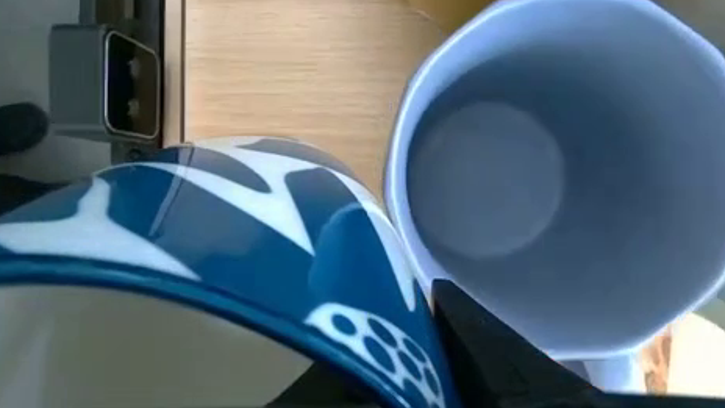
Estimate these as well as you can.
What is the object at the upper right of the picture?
It is an empty light blue-grey mug, seen from above.
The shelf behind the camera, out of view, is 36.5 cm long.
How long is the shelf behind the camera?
36.5 cm
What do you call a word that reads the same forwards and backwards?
A word that reads the same in both directions is called a palindrome.
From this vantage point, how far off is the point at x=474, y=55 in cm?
14.0
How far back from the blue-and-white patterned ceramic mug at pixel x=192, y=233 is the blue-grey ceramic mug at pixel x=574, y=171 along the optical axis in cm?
12.7
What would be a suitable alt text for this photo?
Close-up from a gripper camera of a blue-and-white patterned cup beside a plain pale blue mug over a wooden surface.
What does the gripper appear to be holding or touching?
A patterned mug or cup
